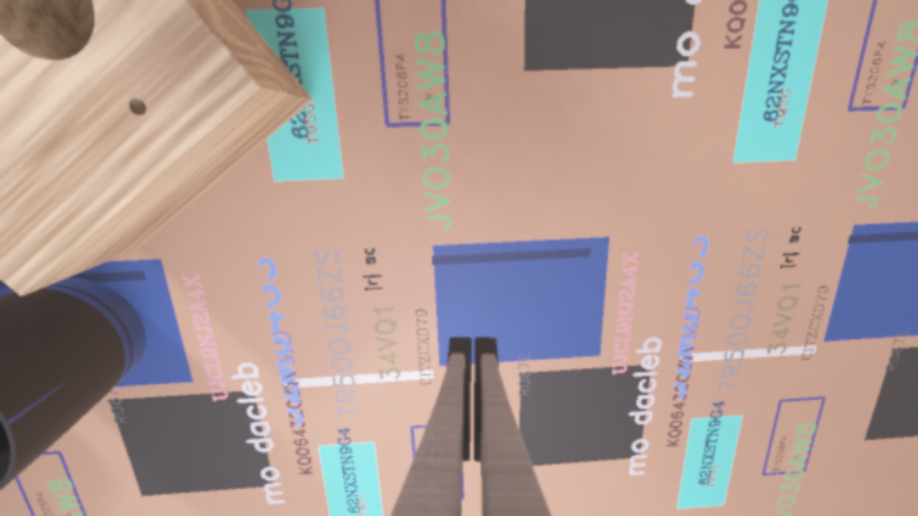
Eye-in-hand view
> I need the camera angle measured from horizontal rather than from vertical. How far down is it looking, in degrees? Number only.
72
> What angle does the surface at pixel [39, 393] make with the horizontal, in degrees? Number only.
88
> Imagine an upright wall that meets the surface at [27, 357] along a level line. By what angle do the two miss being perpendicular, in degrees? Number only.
88
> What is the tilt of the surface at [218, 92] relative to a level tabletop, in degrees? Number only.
0
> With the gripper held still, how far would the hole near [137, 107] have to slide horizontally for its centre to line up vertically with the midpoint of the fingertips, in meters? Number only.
0.128
